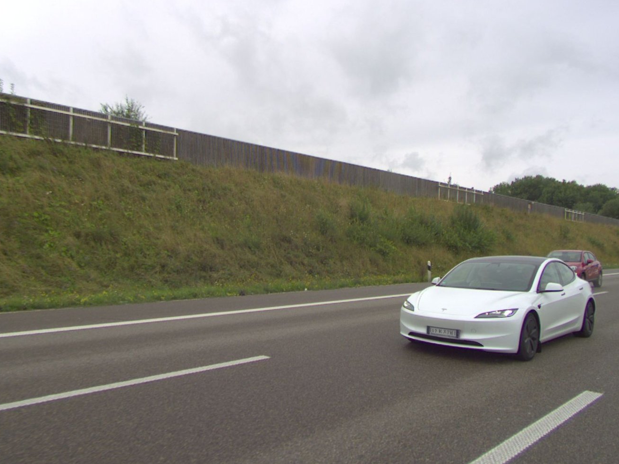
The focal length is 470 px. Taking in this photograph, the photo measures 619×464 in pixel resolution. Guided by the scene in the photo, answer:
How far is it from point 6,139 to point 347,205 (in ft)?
66.4

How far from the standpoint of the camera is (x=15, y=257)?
14194mm

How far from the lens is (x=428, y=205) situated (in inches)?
1716

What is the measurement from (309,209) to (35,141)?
15.7 meters

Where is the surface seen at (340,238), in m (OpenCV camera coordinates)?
(1.76, 0.38, 28.13)

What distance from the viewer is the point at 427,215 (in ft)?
122

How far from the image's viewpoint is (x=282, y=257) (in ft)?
74.4

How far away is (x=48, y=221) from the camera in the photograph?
16.6 metres

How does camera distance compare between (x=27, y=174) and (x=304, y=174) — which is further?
(x=304, y=174)

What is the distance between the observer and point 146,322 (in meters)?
8.92

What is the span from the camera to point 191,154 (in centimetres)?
2856

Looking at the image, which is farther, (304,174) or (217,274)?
(304,174)

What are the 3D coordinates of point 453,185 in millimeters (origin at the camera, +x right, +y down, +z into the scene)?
(15290, -4728, 52936)

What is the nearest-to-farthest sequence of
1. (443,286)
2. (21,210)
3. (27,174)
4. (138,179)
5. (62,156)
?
1. (443,286)
2. (21,210)
3. (27,174)
4. (62,156)
5. (138,179)

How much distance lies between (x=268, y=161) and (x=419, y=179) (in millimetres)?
20206

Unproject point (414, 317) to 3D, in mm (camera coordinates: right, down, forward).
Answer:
(1655, 1323, 7705)

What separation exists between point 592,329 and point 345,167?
3145cm

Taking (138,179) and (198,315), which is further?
(138,179)

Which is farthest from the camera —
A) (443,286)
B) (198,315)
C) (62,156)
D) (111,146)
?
(111,146)

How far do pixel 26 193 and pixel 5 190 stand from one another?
0.72m

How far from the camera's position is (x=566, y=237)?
62.7 metres

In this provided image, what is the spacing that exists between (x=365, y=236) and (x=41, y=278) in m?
19.8

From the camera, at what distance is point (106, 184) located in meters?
20.6
